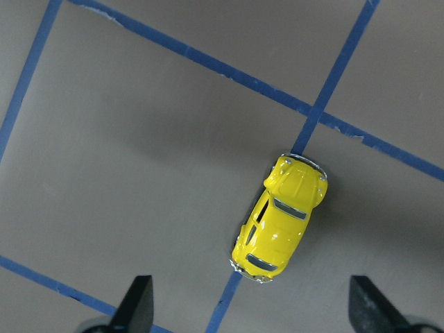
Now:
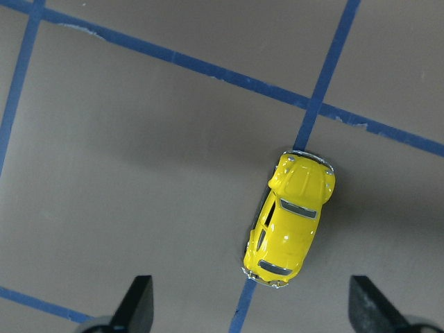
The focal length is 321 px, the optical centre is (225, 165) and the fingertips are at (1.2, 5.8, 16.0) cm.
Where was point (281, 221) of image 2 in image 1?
[272, 219]
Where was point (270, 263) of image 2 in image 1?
[257, 258]
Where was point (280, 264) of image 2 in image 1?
[267, 260]
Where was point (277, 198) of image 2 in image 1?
[271, 197]
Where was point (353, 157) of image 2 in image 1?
[347, 166]
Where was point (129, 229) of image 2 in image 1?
[125, 211]
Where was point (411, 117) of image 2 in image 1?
[405, 135]
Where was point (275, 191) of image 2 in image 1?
[270, 190]
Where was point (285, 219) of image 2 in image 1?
[276, 218]
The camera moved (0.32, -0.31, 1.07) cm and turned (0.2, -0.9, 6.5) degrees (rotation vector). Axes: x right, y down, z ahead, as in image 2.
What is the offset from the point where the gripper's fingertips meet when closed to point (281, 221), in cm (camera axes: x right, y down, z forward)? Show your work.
In image 1: (272, 219)
Lens distortion: small
With the camera's turn undone = (272, 219) rotated by (-0.2, 0.9, -6.5) degrees = (283, 214)
Parallax in y = 214 - 221 = -7 px, too small to triangulate
Estimated depth ≈ 23.5 cm
Right of the camera = (x - centre x) × depth / focal length = (281 - 225) × 23.5 / 321 = 4.1 cm
Down from the camera = (y - centre y) × depth / focal length = (221 - 165) × 23.5 / 321 = 4.1 cm
From the fingertips = (right, down, depth) - fingertips = (4.1, 4.1, 23.5) - (1.2, 5.8, 16.0) = (2.9, -1.7, 7.5) cm
Between the fingers? no
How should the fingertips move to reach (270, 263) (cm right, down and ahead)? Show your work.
In image 1: (257, 258)
Lens distortion: small
With the camera's turn undone = (257, 258) rotated by (-0.2, 0.9, -6.5) degrees = (273, 255)
Parallax in y = 255 - 263 = -8 px, too small to triangulate
Estimated depth ≈ 24.2 cm
Right of the camera = (x - centre x) × depth / focal length = (270 - 225) × 24.2 / 321 = 3.4 cm
Down from the camera = (y - centre y) × depth / focal length = (263 - 165) × 24.2 / 321 = 7.4 cm
From the fingertips = (right, down, depth) - fingertips = (3.4, 7.4, 24.2) - (1.2, 5.8, 16.0) = (2.2, 1.6, 8.2) cm
Between the fingers? no
